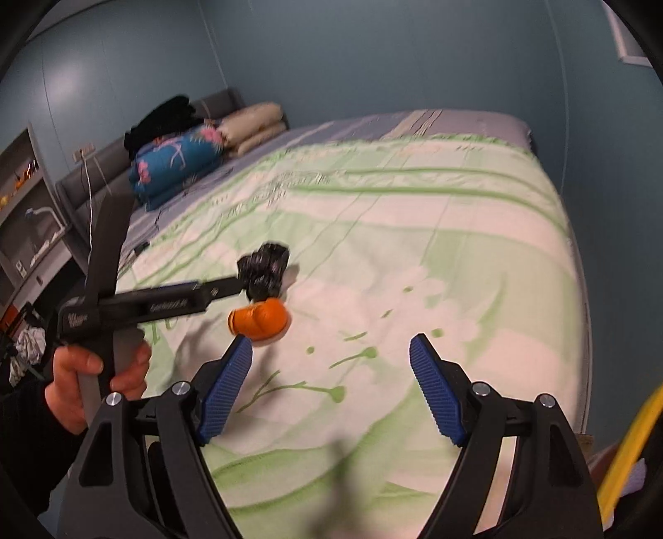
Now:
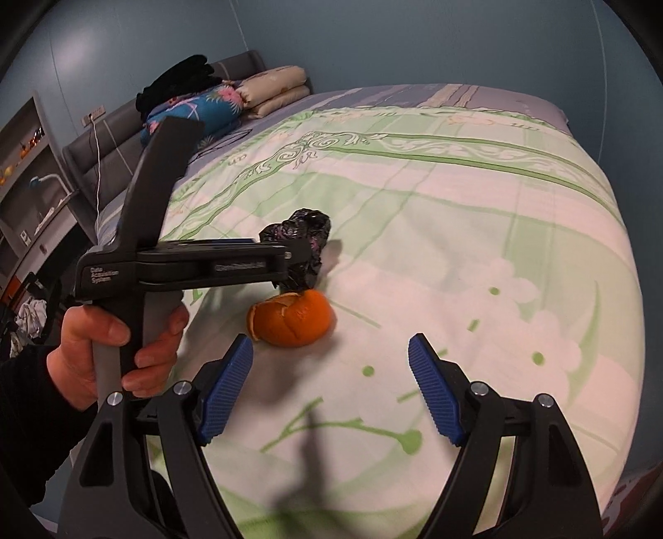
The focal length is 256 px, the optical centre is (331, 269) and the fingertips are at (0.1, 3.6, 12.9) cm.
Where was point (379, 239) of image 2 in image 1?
[328, 260]
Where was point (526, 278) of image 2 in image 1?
[436, 277]
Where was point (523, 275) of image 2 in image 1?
[434, 275]
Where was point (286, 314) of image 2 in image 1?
[254, 314]
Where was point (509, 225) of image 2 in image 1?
[430, 238]
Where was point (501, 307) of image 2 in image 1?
[412, 300]
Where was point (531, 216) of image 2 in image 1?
[450, 228]
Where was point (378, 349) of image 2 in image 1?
[318, 335]
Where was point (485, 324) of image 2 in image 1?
[396, 312]
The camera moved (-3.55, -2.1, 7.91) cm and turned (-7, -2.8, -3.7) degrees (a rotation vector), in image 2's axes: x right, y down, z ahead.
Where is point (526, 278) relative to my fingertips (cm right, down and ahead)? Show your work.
In image 1: (436, 277)
Lens distortion: too large to triangulate
Estimated depth ~ 15.8 cm
Right of the camera ~ 15.4 cm
Down from the camera ~ 0.7 cm
From the fingertips = (right, down, depth) - fingertips = (15.4, 0.7, 15.8) - (0.1, 3.6, 12.9) = (15.3, -2.9, 2.9) cm
Between the fingers? no
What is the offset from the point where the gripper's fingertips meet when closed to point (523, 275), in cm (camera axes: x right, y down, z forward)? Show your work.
In image 1: (434, 275)
Lens distortion: too large to triangulate
Estimated depth ~ 16.2 cm
Right of the camera ~ 15.5 cm
Down from the camera ~ 0.5 cm
From the fingertips = (right, down, depth) - fingertips = (15.5, 0.5, 16.2) - (0.1, 3.6, 12.9) = (15.4, -3.1, 3.3) cm
Between the fingers? no
